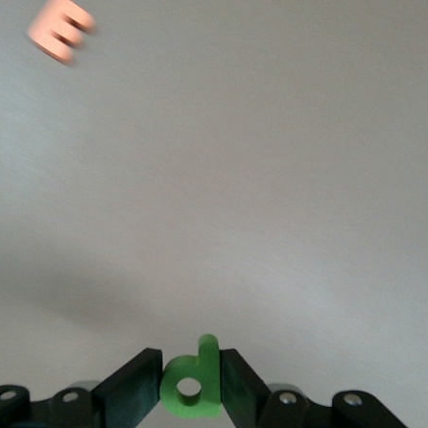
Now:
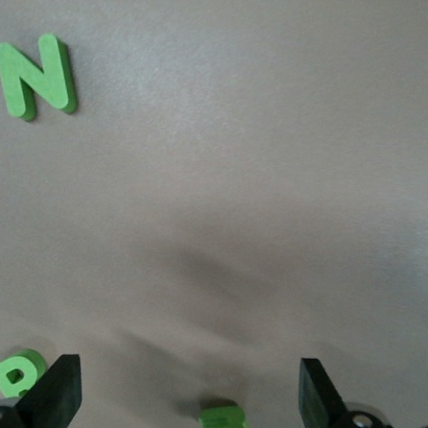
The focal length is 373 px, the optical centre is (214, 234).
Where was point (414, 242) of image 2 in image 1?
[28, 155]
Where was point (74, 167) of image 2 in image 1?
out of view
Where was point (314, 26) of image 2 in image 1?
out of view
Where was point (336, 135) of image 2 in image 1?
out of view
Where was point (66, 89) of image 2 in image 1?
out of view
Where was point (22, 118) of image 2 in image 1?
out of view
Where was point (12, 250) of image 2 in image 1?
out of view
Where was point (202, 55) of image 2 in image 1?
out of view
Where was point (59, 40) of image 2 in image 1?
out of view
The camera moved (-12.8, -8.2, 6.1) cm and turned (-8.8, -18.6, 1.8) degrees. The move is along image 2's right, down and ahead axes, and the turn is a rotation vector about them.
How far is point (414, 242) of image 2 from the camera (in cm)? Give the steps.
In image 1: (28, 155)
Lens distortion: small
With the camera's turn undone = (28, 155) rotated by (8.8, 18.6, -1.8) degrees = (155, 107)
Disparity in x = 155 − 414 = -259 px
Pixels from centre = 155 − 214 = -59 px
Depth = (focal length × move right − pixels from centre × move ahead) / disparity = (373 × (-12.8) − (-59) × 6.1) / (-259) = (-4774.4 − (-359.9)) / (-259) = -4414.5 / (-259) = 17.0 cm
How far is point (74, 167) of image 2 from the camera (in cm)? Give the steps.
In image 1: out of view, so can't triangulate
Depth by eye ≈ 17.6 cm
